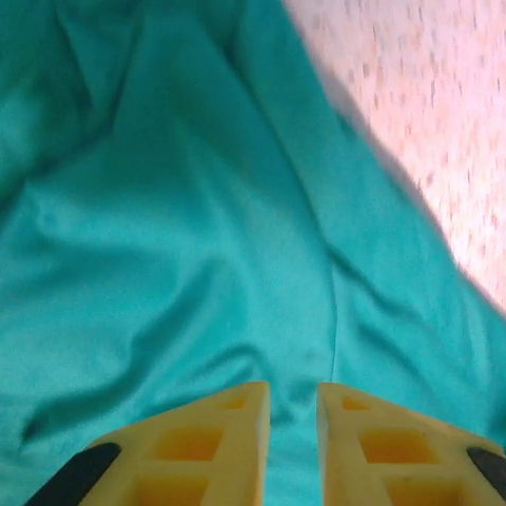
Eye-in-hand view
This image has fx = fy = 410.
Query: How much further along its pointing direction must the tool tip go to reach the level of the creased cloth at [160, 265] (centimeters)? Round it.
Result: 6 cm
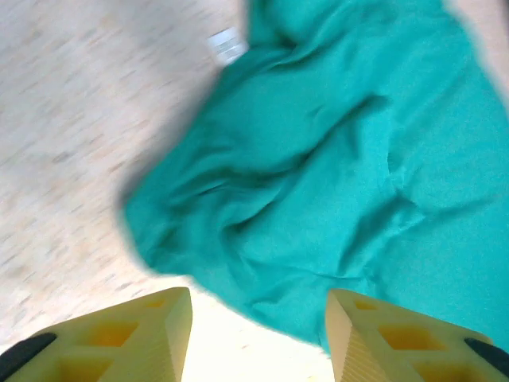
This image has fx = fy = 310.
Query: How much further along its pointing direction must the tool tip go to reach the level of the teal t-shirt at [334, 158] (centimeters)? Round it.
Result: 16 cm
